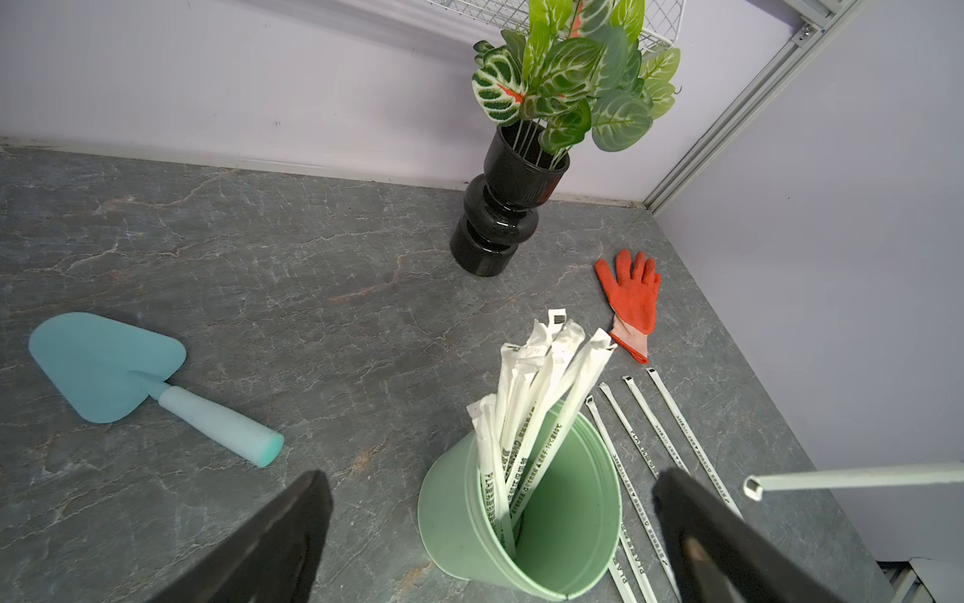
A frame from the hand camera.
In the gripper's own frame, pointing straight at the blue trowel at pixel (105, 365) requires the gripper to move down.
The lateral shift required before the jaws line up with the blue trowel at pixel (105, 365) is 311 millimeters to the left.
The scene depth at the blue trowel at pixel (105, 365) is 276 millimeters.
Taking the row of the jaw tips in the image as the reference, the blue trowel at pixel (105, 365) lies above it.
